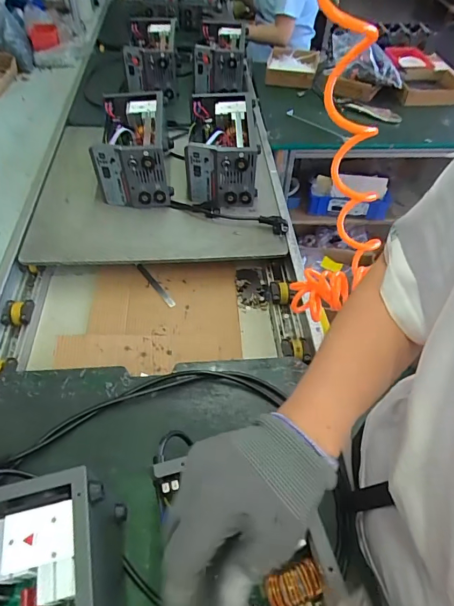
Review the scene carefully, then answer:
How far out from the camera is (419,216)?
31.7 cm

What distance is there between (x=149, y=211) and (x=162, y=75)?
60.3 cm

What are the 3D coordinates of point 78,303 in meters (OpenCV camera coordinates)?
(-0.340, 0.001, 0.918)

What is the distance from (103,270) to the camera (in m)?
0.940

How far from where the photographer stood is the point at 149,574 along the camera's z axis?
1.680 ft

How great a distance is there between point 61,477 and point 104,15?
2167mm

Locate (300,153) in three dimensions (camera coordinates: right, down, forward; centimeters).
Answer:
(23.4, -47.5, 127.7)

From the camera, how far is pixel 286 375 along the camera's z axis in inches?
27.33

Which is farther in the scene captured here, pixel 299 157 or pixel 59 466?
pixel 299 157

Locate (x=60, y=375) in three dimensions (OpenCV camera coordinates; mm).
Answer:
(-283, 124, 684)

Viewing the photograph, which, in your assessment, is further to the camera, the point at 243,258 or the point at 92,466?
the point at 243,258

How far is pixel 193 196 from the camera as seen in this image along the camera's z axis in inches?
40.24

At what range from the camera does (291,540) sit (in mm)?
246

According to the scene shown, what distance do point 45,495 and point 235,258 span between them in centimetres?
61.6

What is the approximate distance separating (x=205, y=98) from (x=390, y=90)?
0.767 metres

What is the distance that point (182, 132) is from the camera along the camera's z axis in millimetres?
1254

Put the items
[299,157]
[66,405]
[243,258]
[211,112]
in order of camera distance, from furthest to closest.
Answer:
[299,157] → [211,112] → [243,258] → [66,405]

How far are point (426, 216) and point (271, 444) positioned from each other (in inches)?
8.05

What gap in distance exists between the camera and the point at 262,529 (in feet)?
0.794

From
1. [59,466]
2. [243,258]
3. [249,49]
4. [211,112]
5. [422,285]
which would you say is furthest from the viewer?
[249,49]

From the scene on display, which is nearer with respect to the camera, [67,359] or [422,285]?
[422,285]

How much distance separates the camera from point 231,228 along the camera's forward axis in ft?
3.169

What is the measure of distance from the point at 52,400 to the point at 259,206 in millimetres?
652
